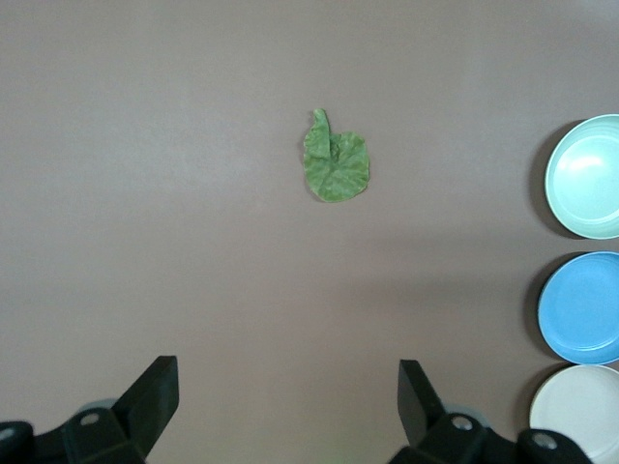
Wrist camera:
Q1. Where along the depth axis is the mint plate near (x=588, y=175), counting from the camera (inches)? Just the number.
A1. 24

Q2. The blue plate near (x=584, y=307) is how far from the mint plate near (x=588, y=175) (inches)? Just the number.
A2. 9

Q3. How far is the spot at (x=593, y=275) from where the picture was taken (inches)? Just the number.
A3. 25

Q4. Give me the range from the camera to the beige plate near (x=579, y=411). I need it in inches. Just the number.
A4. 26

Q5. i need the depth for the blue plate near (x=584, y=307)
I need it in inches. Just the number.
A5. 25

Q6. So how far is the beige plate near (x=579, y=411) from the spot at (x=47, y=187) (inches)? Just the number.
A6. 39

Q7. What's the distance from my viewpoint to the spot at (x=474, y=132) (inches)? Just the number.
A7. 24

